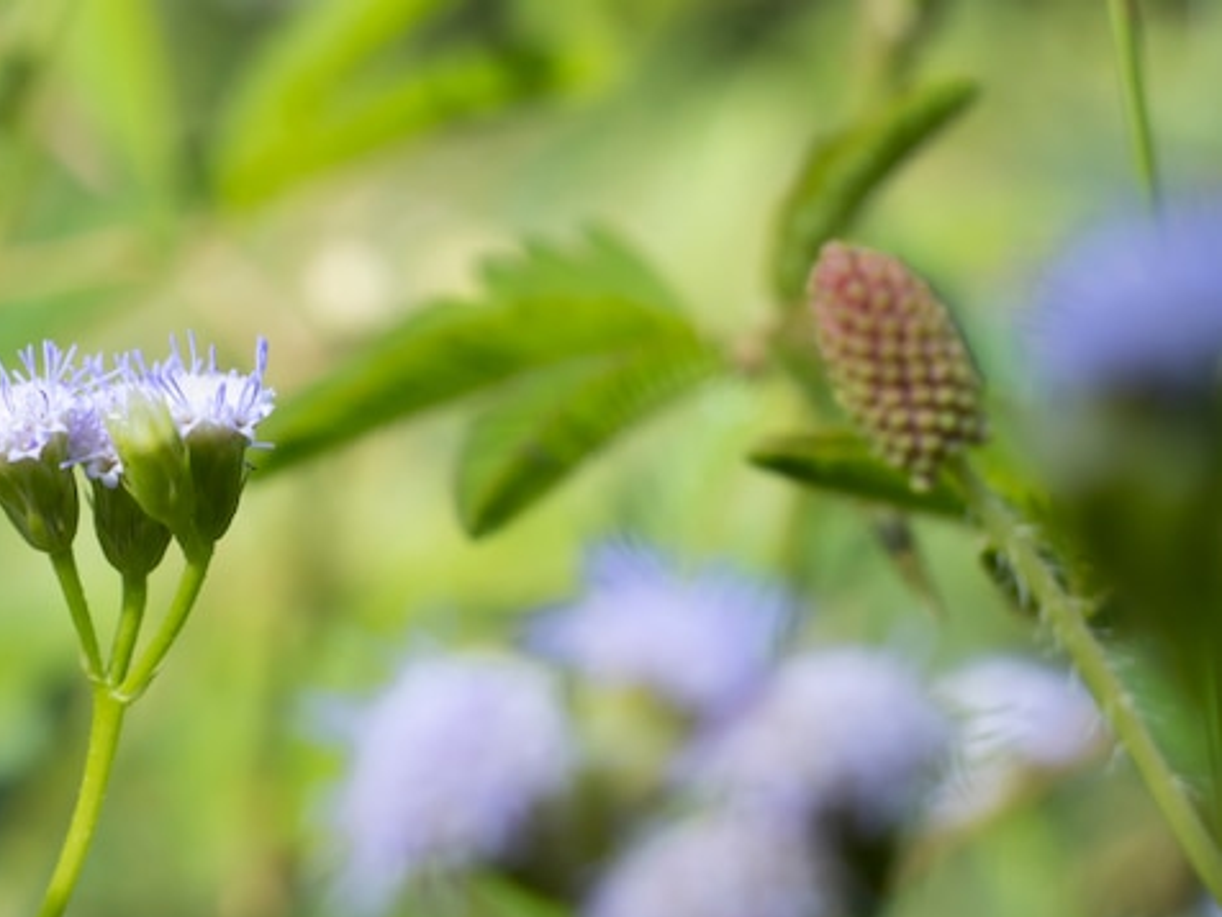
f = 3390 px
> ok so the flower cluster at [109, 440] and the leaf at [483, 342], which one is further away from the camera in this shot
leaf
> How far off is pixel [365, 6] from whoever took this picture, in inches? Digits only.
8.6
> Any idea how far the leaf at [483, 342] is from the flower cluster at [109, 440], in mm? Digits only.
35
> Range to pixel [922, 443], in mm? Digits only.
137
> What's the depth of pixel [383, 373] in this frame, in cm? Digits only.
16.9
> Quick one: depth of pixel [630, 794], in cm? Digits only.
18.5
